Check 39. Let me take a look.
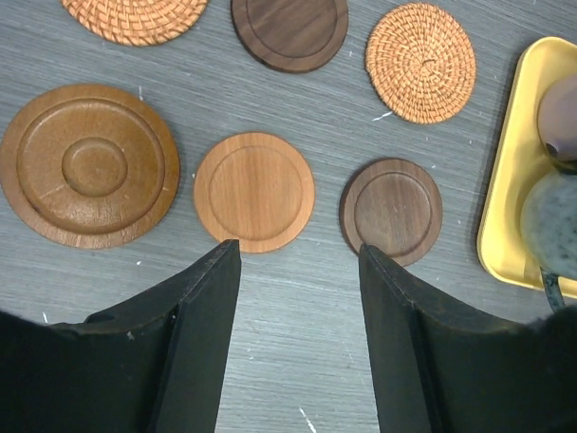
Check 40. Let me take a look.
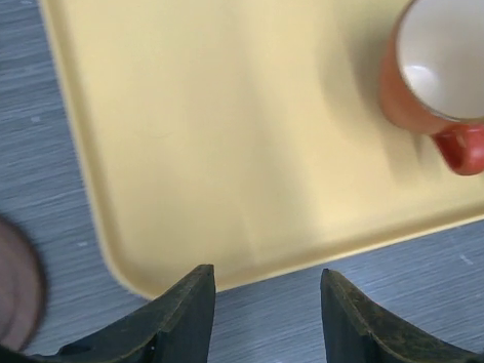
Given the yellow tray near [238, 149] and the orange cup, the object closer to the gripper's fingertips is the yellow tray.
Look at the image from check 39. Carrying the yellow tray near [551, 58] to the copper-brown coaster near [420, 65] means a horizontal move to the left in the frame.
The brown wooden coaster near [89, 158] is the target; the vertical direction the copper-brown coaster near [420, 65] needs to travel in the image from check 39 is down.
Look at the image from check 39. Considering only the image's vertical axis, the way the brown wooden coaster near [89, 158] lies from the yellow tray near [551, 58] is down.
